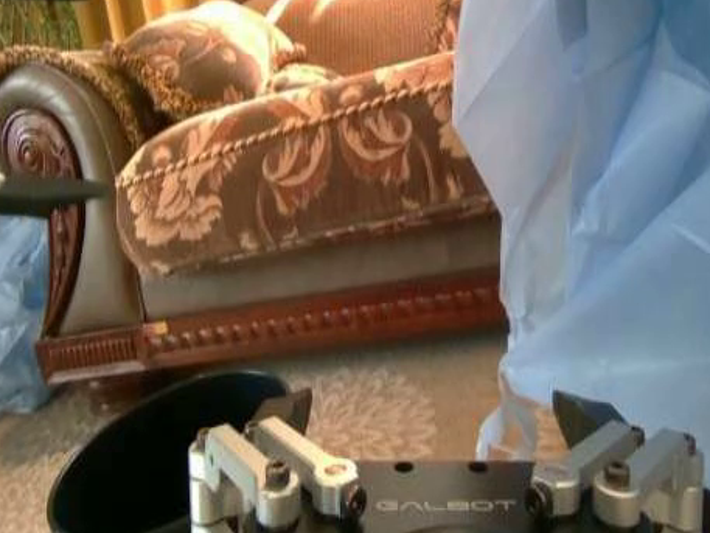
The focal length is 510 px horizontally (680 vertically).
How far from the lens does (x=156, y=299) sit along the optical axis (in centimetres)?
113.2

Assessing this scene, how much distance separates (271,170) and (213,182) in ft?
0.374

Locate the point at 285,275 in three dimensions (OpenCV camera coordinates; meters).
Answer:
(-0.142, 0.014, 1.060)

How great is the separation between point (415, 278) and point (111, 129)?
67.2 cm

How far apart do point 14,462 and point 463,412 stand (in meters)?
0.952

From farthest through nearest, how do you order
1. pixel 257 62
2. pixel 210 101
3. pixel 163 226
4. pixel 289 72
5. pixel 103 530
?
1. pixel 289 72
2. pixel 257 62
3. pixel 210 101
4. pixel 163 226
5. pixel 103 530

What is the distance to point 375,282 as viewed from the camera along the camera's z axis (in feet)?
3.396

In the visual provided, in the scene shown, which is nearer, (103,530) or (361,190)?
(103,530)

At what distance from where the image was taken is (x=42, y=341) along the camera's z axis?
1.206 meters

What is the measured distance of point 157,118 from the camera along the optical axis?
46.00 inches

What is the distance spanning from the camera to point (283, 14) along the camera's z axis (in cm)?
180.6

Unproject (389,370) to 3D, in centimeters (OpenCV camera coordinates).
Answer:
(7.3, 16.3, 106.8)

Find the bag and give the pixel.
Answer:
(676,167)

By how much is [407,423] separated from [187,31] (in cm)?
81.6

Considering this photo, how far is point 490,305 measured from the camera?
0.974 metres

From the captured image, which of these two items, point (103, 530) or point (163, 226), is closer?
point (103, 530)

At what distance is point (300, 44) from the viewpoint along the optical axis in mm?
1768

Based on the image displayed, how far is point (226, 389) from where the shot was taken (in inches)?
23.56
